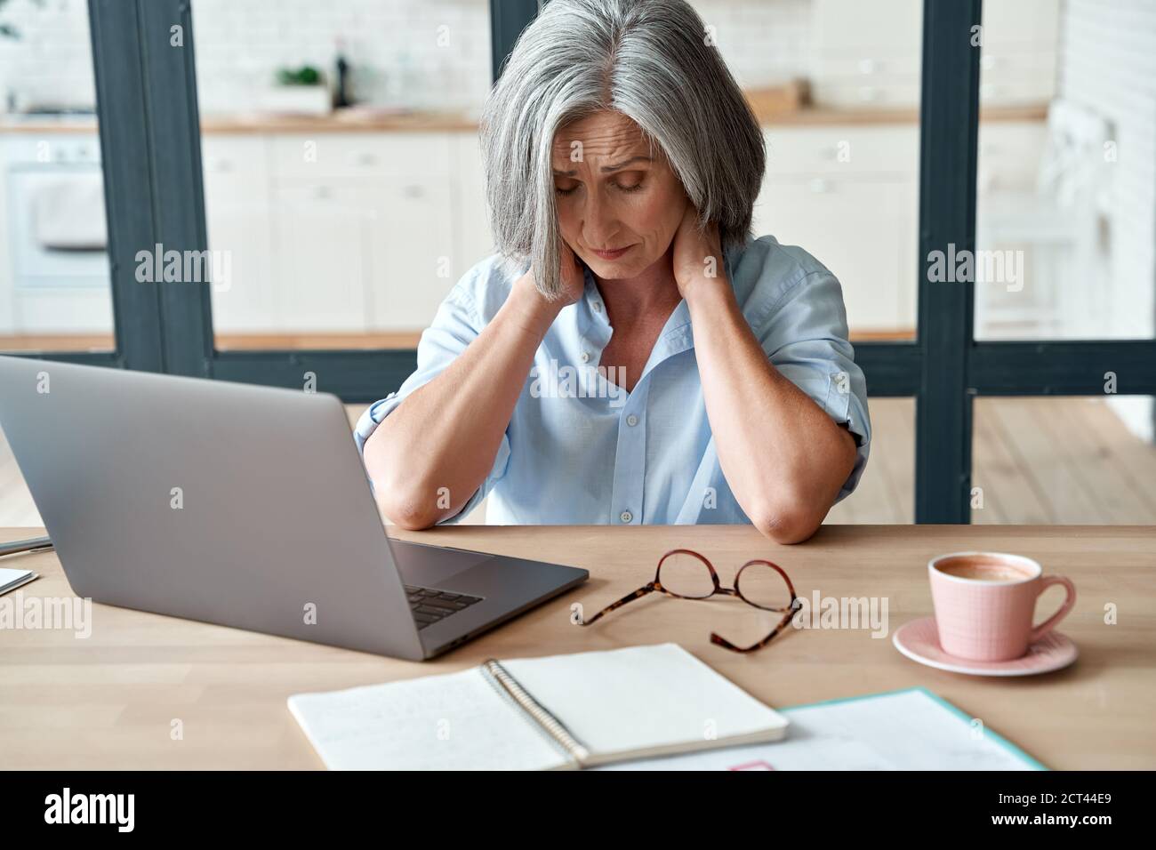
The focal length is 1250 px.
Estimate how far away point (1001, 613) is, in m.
0.934
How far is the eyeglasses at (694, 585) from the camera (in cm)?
114.7
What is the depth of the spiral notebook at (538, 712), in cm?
85.8
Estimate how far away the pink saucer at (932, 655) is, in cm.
94.9
